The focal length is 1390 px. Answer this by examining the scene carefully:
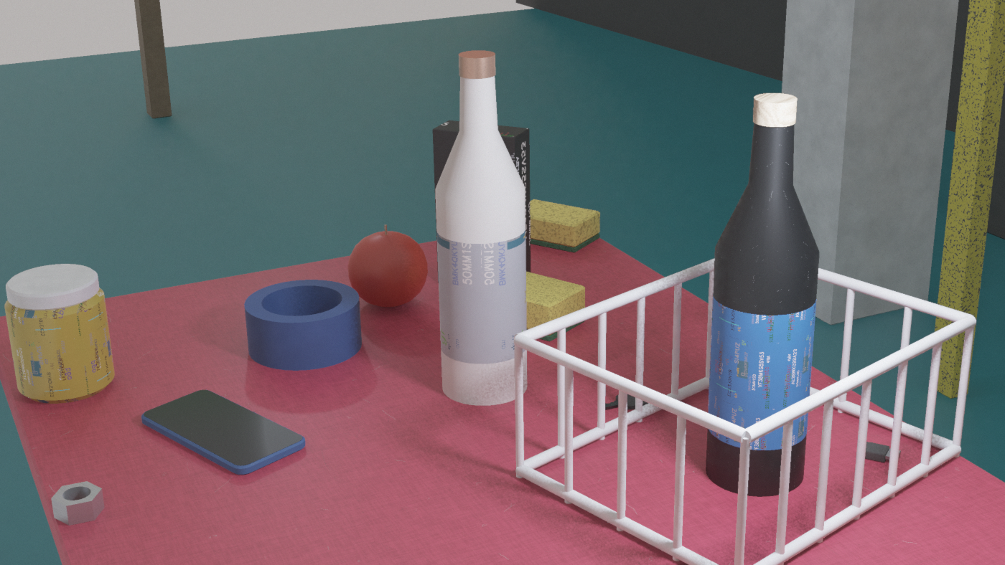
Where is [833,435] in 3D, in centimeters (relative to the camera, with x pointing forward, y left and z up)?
(114.9, -27.3, -12.7)

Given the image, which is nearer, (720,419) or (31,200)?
(720,419)

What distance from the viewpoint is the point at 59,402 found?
1228 millimetres

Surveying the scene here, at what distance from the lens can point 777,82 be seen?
15.959ft

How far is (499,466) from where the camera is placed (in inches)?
43.72

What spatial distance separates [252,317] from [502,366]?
0.250m

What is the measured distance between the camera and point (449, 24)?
595.5cm

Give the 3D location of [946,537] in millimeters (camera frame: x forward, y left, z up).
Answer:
(1002, -320, -184)

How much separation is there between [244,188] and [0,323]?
2452mm

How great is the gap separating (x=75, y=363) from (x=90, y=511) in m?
0.213

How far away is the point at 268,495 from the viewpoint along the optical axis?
1074 millimetres

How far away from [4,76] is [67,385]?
4.294m

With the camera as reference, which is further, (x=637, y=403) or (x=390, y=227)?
(x=390, y=227)

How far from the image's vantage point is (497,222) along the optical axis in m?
1.153

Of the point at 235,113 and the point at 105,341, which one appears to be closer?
the point at 105,341

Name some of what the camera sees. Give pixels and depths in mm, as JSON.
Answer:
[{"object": "sponge", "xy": [563, 226], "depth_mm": 1559}, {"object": "bottle", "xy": [480, 248], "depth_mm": 1158}]

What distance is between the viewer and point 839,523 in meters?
1.007

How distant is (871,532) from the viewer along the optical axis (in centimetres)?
101.0
